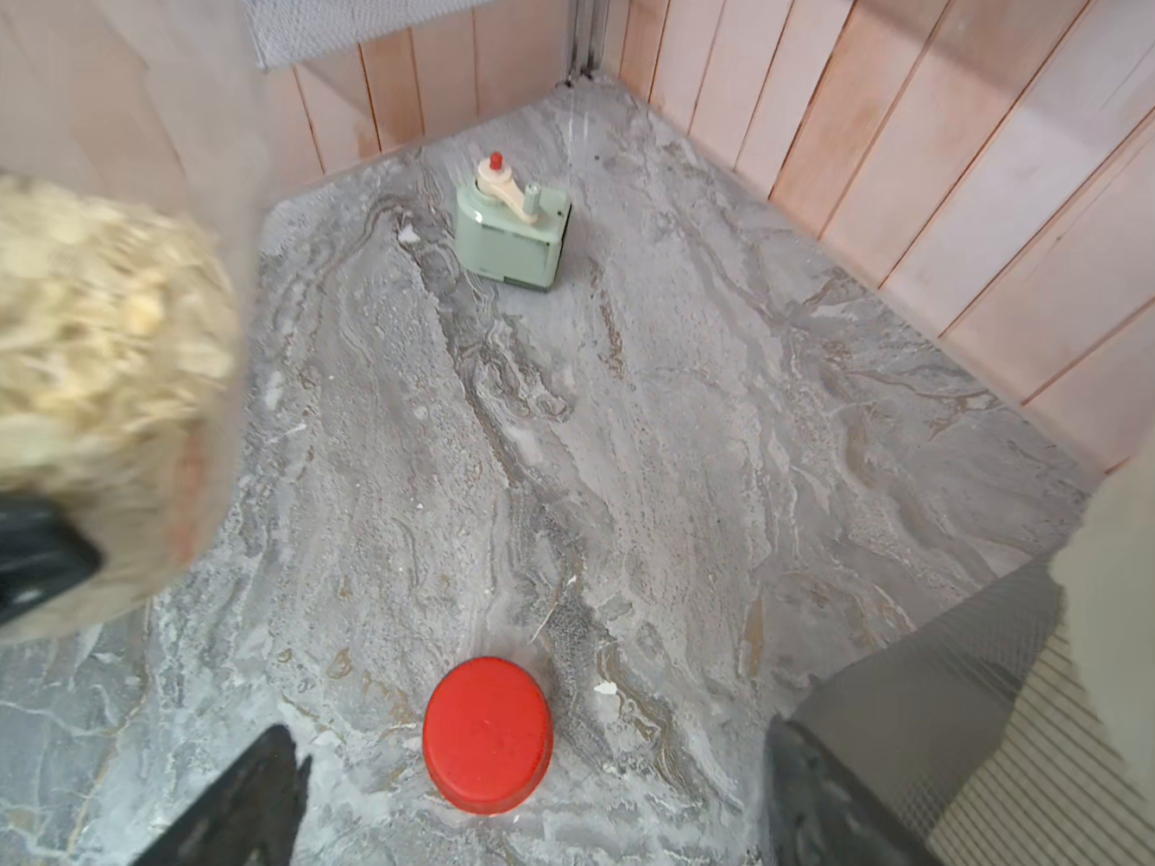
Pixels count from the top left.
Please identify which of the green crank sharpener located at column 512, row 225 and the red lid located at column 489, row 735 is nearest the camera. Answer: The red lid.
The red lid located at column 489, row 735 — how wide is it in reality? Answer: 0.07 meters.
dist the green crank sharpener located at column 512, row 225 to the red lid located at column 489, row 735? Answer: 0.32 meters.
